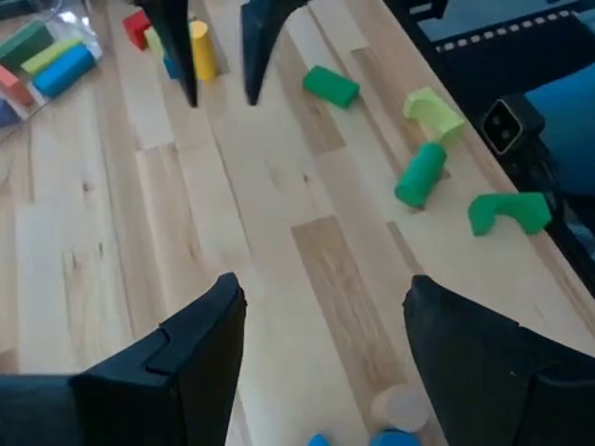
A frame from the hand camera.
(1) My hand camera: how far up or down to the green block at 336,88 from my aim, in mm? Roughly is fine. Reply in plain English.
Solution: Shift 48 mm up to line up.
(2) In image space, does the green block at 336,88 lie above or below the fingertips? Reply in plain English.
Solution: The green block at 336,88 appears above the fingertips in the image.
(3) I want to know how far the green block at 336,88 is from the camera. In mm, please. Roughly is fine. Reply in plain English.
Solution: 453 mm from the camera.
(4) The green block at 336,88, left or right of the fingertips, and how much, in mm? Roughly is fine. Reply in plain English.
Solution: I'd say 45 mm to the right.
